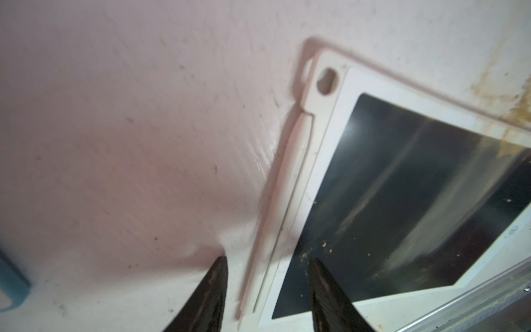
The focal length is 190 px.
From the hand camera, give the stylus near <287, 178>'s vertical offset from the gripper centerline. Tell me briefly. Around 43 millimeters up, I think.
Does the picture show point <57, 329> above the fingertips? No.
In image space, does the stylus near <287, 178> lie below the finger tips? No.
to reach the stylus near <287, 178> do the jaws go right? yes
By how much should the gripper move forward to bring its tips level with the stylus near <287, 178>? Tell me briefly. Around 12 millimeters forward.
